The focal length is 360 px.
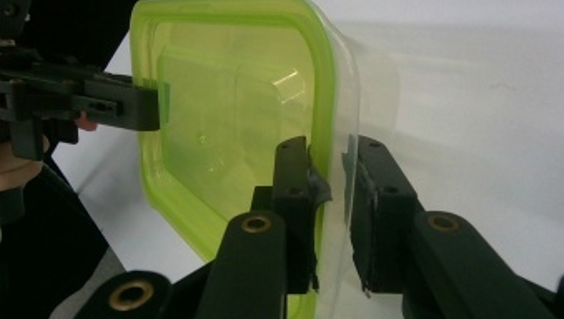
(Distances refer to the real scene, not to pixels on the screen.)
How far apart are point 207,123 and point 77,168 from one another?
26.1cm

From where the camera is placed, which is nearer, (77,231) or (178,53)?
(178,53)

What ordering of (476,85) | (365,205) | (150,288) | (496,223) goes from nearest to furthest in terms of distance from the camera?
(150,288)
(365,205)
(496,223)
(476,85)

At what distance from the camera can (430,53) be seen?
17.8 cm

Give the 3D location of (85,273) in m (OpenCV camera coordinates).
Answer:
(-0.670, 0.389, 1.276)

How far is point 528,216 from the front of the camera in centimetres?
12.9

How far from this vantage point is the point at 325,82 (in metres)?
0.088

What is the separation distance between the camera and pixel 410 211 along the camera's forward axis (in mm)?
73

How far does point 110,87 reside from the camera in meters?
0.196

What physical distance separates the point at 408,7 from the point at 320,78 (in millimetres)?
140

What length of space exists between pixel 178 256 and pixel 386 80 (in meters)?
0.168

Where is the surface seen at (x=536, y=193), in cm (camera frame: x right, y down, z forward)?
(9.4, 1.3, 13.0)

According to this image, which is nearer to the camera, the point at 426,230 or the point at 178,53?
the point at 426,230

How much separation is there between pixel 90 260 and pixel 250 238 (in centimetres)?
140.7

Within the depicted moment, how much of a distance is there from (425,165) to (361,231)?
91 mm

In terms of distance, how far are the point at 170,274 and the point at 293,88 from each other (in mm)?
158

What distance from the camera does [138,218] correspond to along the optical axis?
281 millimetres

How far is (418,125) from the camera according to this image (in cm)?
16.9

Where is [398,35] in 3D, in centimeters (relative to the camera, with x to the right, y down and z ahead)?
(6.4, -6.8, 19.4)

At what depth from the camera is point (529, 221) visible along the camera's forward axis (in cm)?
12.8

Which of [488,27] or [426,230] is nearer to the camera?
[426,230]

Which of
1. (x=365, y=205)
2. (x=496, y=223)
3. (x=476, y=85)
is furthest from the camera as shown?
(x=476, y=85)

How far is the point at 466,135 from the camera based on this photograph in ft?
0.502
